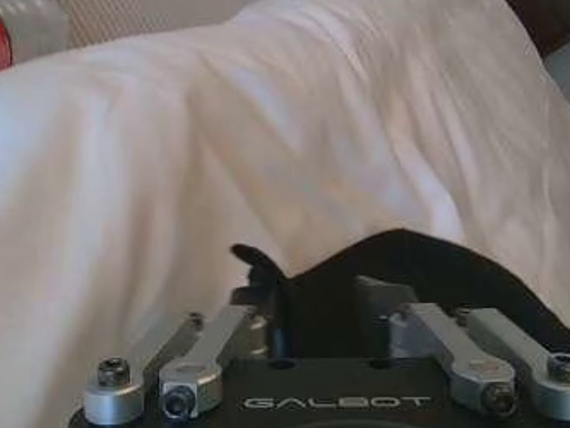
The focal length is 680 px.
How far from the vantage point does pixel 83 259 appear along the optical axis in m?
0.205

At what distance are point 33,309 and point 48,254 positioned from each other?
0.063 feet

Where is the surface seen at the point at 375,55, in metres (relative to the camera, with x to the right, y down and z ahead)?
(0.074, -0.129, 0.541)

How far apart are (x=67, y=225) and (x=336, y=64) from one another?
0.901 ft

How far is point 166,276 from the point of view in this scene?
0.235m

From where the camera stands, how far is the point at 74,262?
202 mm

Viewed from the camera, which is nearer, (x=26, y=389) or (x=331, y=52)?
(x=26, y=389)

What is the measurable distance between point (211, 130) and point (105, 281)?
109 mm

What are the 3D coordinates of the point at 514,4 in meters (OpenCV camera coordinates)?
(1.018, -0.929, 2.918)

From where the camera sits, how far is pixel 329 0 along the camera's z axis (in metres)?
0.595

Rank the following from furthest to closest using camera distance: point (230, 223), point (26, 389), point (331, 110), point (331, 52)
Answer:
point (331, 52), point (331, 110), point (230, 223), point (26, 389)

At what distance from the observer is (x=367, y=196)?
39.9 cm

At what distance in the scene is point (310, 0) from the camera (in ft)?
1.903

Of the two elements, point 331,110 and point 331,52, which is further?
point 331,52

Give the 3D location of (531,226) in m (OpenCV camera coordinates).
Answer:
(0.224, 0.011, 0.619)

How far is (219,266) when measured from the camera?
26.4 cm

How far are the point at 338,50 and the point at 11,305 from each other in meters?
0.335

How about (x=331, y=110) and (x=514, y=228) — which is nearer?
(x=331, y=110)

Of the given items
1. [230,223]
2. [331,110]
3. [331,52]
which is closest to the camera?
[230,223]

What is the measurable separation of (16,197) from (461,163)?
45.4 cm

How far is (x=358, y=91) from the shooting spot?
440 millimetres

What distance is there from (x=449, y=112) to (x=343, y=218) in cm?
29.2

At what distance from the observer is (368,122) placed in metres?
0.431
